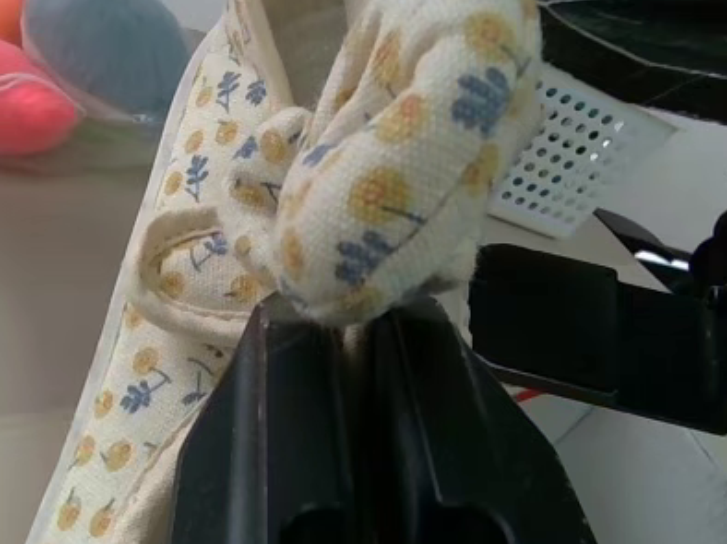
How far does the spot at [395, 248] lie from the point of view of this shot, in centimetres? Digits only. 6.2
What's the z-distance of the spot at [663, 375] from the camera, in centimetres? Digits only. 14.4
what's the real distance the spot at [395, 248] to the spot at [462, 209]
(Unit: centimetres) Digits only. 0.7
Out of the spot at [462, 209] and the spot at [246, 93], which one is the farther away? spot at [246, 93]
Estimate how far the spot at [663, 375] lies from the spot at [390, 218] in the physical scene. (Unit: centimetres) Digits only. 10.1
